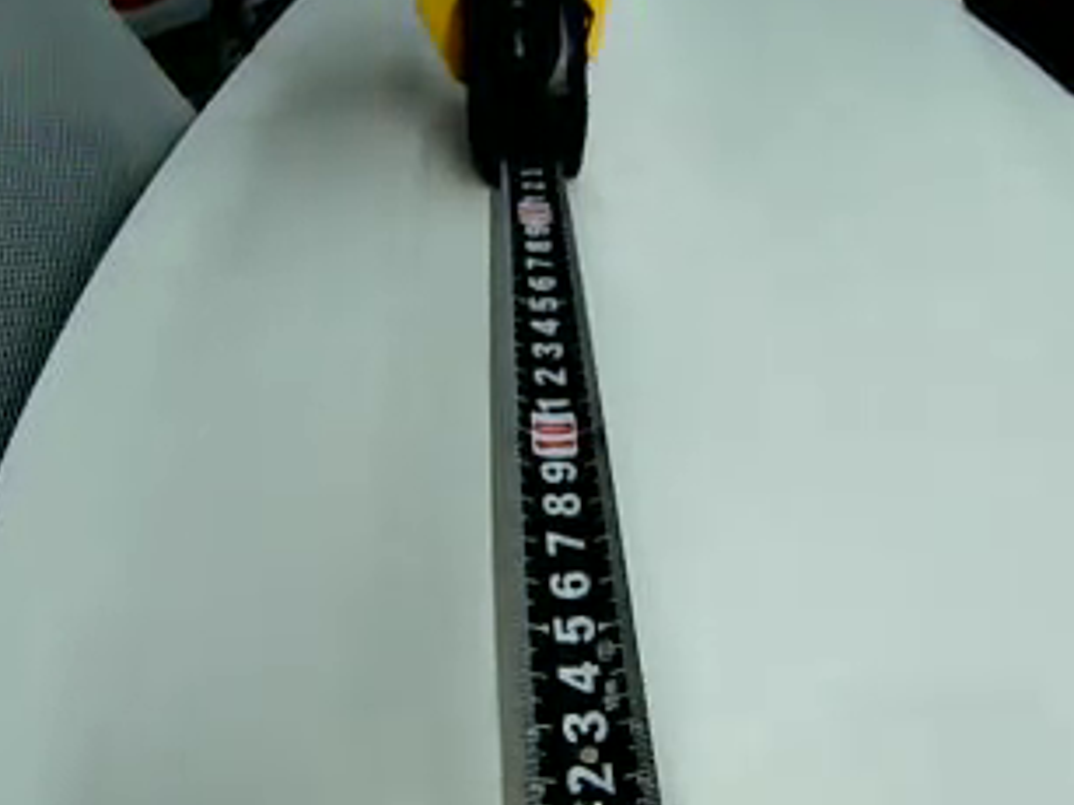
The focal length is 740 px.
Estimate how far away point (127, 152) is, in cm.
30.4
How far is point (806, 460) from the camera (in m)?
0.181
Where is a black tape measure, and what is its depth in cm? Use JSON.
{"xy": [585, 771], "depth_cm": 12.6}
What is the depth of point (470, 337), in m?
0.207
